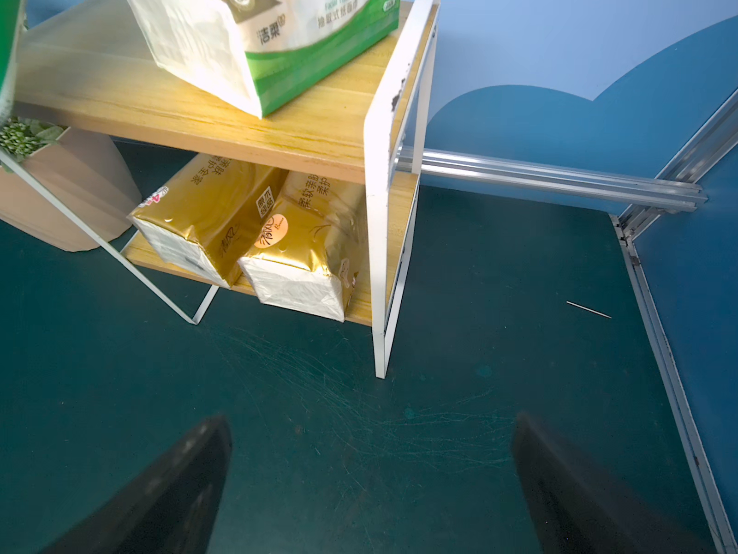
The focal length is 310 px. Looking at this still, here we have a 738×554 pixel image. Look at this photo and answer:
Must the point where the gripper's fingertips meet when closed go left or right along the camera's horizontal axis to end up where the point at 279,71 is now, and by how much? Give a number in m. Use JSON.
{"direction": "left", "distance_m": 0.047}

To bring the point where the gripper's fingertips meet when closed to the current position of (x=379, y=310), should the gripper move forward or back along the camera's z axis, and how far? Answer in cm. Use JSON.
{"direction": "forward", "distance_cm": 16.3}

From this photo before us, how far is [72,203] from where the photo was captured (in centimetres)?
43.3

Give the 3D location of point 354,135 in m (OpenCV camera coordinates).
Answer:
(-0.008, -0.071, 0.164)

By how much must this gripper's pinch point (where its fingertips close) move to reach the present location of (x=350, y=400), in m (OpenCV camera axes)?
(-0.025, 0.105, 0.321)

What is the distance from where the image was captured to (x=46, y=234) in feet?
1.487

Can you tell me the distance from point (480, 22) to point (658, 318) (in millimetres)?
521

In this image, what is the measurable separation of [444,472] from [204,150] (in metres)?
0.396

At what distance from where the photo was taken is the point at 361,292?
307mm

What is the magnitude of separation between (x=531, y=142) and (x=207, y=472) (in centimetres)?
60.0

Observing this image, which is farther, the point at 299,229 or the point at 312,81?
the point at 299,229

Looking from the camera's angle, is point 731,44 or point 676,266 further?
point 676,266

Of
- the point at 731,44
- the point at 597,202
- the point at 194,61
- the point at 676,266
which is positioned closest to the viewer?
the point at 194,61

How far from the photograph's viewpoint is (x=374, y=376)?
17.10 inches

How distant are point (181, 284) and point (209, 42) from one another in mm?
442

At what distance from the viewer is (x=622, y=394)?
0.424 metres

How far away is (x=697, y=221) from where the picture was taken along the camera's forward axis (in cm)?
47.8

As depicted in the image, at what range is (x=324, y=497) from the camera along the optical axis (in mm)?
365

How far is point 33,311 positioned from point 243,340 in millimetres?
334

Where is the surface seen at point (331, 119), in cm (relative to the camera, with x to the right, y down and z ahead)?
(-2.1, -8.3, 17.0)

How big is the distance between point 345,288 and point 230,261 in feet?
0.374

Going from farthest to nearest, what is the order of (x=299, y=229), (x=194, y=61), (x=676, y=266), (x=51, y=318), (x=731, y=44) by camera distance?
(x=676, y=266) → (x=51, y=318) → (x=731, y=44) → (x=299, y=229) → (x=194, y=61)

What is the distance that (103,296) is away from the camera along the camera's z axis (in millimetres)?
490

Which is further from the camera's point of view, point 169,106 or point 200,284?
point 200,284

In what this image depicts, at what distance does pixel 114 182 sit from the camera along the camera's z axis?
1.570 feet

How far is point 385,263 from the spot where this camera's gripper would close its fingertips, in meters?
0.121

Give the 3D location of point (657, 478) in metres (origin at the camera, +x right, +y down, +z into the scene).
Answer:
(0.339, 0.221, 0.378)
